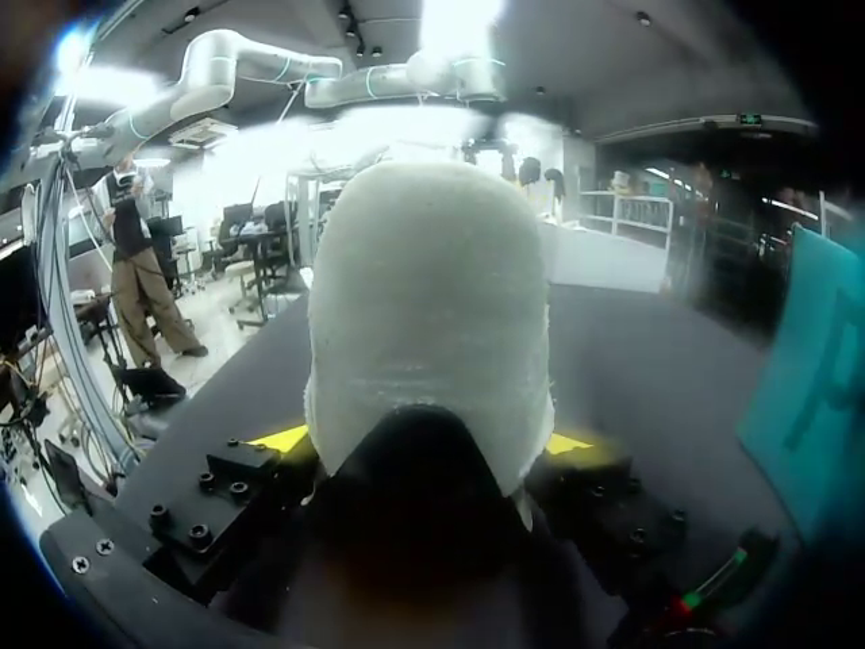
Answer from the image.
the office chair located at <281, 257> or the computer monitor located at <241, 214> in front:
office chair
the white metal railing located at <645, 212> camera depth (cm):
260.1
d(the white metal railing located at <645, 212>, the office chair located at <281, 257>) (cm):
422.0
